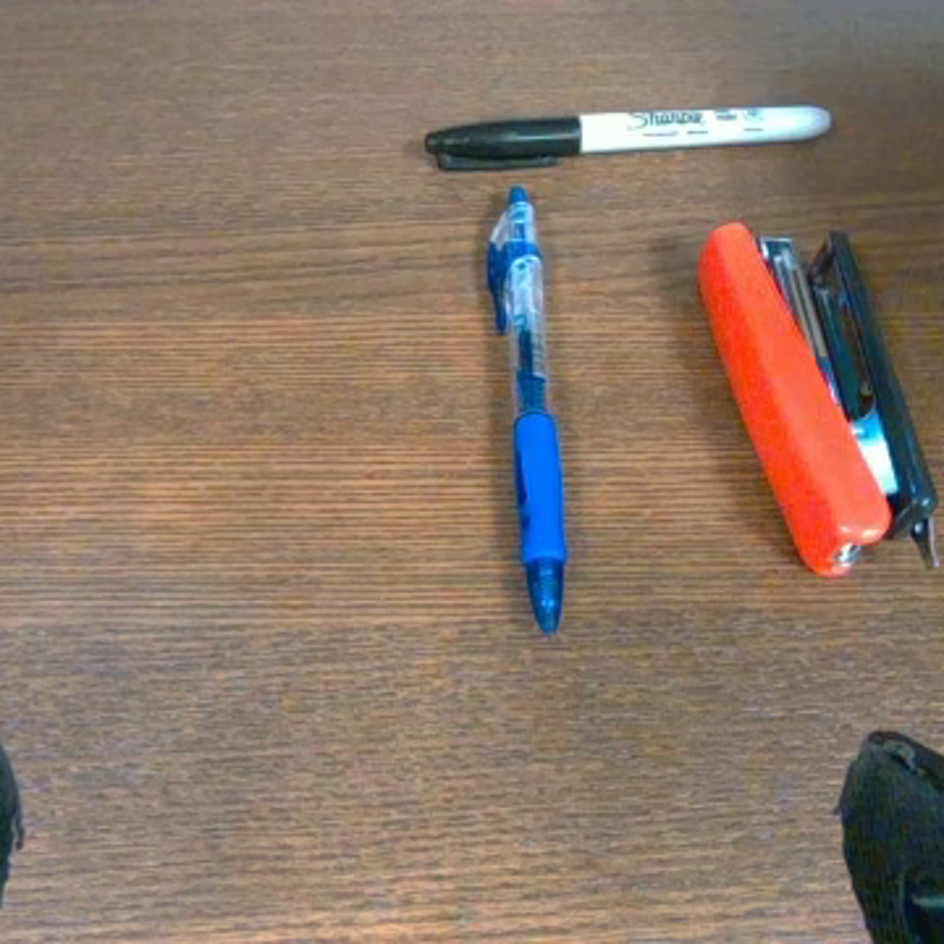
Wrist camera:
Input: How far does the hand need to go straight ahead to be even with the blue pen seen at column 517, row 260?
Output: Roughly 0.183 m.
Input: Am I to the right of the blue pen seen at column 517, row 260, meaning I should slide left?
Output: No
